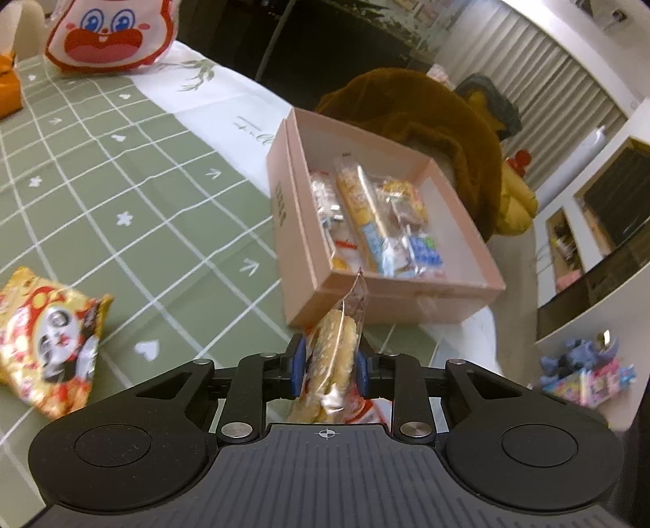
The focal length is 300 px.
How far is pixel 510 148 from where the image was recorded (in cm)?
337.9

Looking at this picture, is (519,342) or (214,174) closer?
(214,174)

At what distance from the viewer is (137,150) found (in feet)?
0.793

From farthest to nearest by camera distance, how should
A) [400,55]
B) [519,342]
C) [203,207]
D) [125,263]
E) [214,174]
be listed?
[519,342] > [400,55] > [214,174] > [203,207] > [125,263]

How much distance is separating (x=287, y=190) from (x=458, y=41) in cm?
475.8

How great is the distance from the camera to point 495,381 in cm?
7.8

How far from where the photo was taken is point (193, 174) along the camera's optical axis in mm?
256

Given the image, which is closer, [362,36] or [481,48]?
[362,36]

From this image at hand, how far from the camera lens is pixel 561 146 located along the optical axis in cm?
309.4

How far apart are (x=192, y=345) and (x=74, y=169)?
20.2 cm

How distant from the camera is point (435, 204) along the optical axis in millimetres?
354

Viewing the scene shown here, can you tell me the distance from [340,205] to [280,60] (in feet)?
7.281

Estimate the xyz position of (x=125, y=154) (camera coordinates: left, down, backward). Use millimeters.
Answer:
(192, -110, -232)

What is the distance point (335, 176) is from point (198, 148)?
5.92 inches

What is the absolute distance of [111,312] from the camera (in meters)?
0.159

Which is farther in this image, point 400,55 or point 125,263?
point 400,55

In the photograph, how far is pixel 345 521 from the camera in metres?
0.036

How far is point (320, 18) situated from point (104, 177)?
2114mm

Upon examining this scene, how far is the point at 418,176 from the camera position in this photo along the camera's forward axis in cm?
37.8

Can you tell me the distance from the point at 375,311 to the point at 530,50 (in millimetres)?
4768

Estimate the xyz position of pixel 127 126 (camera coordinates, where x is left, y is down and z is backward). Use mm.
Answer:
(216, -155, -253)

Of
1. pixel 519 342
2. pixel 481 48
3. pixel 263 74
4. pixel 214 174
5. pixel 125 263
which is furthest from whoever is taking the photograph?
pixel 481 48

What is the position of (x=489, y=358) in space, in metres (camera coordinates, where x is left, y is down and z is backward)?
(-0.185, 0.102, -0.297)
